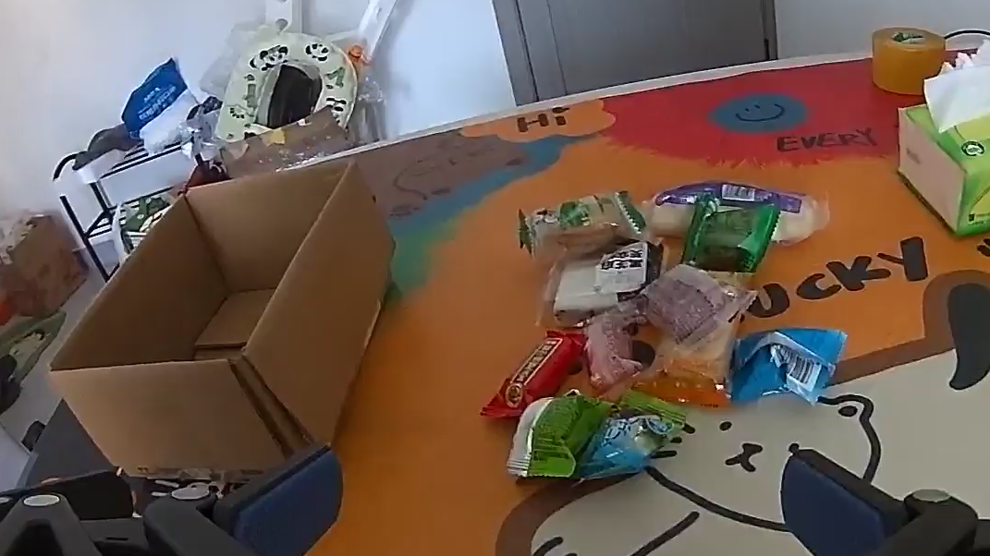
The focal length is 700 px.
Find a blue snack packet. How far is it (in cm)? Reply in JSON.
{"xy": [787, 360], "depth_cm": 33.2}
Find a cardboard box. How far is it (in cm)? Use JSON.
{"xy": [232, 385], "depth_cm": 30.2}
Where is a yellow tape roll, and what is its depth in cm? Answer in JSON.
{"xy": [905, 55], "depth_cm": 59.6}
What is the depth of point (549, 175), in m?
0.600
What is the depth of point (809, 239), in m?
0.455
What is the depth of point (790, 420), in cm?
33.7
